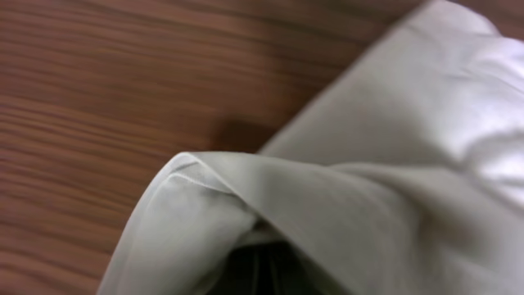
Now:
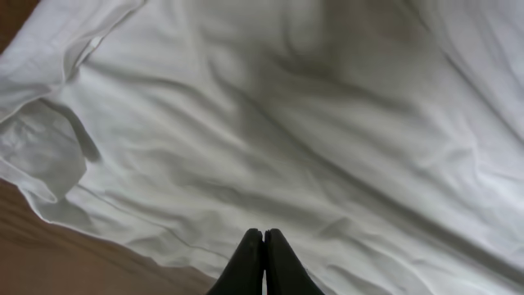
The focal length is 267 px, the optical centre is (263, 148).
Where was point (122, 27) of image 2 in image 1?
out of view
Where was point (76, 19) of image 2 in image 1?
out of view
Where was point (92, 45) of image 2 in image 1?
out of view
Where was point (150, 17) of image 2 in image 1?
out of view
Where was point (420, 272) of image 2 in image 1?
out of view
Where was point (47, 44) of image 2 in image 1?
out of view
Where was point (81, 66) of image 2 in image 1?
out of view
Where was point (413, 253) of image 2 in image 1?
out of view
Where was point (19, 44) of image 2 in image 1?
out of view
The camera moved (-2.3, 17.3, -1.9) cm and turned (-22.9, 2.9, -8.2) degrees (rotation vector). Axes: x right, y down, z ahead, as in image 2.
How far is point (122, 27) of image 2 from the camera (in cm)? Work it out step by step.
In image 1: out of view, so can't triangulate
Depth by eye ~ 14.8 cm
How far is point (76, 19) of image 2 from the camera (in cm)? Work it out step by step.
In image 1: out of view, so can't triangulate
Depth by eye ~ 14.7 cm
